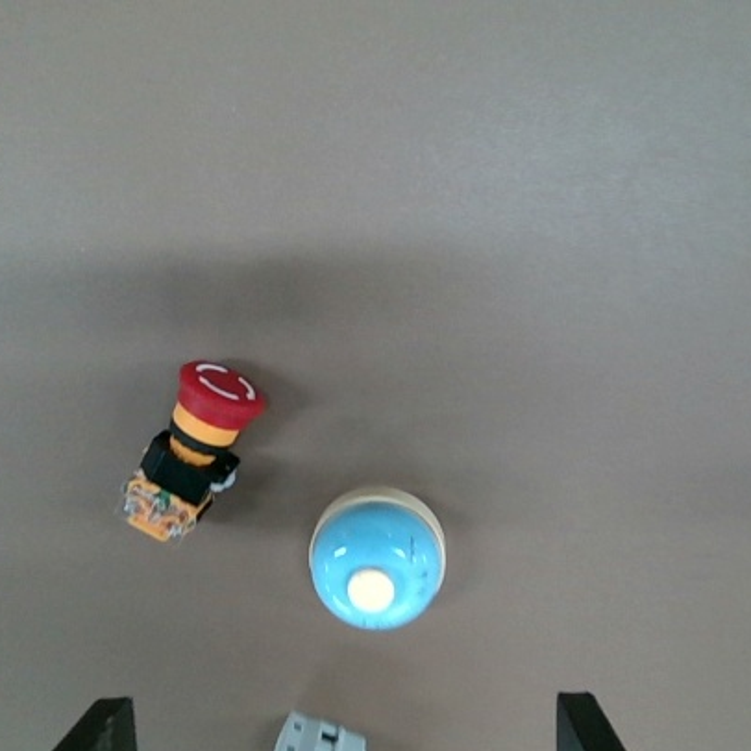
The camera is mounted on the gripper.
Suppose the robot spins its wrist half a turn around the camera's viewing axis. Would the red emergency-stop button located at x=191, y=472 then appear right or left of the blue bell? right
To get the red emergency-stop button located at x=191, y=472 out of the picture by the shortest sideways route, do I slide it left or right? left
